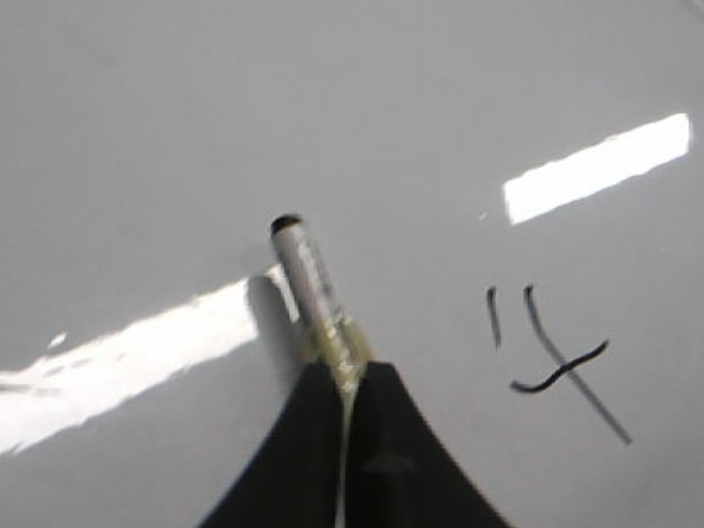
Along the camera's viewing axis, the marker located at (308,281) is 31.0 centimeters out.
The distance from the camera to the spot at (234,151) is 35.5 centimeters.
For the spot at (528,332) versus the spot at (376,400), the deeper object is the spot at (528,332).
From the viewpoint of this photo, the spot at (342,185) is 36.0 centimeters away.
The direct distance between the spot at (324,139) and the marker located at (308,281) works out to 9.2 centimeters.
